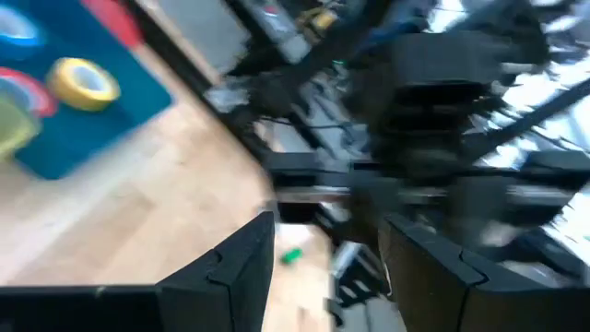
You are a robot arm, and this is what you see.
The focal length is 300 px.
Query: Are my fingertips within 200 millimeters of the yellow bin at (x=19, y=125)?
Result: no
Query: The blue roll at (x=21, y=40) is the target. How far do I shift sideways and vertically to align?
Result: 301 millimeters to the left, 76 millimeters up
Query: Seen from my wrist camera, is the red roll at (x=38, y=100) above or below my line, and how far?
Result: 19 millimeters up
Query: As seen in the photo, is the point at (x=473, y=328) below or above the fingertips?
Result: below
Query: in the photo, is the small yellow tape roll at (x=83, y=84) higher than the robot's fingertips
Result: yes
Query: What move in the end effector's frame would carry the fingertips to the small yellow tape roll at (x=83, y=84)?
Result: 261 millimeters to the left, 30 millimeters up, 261 millimeters forward
